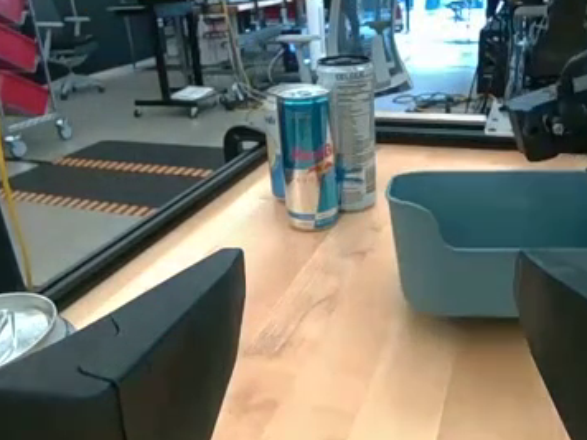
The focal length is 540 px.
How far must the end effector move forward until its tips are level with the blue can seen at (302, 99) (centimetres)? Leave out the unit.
42.4
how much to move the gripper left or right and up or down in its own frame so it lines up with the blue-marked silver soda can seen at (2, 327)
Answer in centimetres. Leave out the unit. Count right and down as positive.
[-14.0, 6.7]
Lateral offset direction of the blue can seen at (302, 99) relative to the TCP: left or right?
left
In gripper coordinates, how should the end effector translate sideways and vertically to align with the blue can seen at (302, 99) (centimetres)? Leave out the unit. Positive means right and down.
[-5.1, 5.1]
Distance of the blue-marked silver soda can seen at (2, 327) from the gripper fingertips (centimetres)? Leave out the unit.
17.2
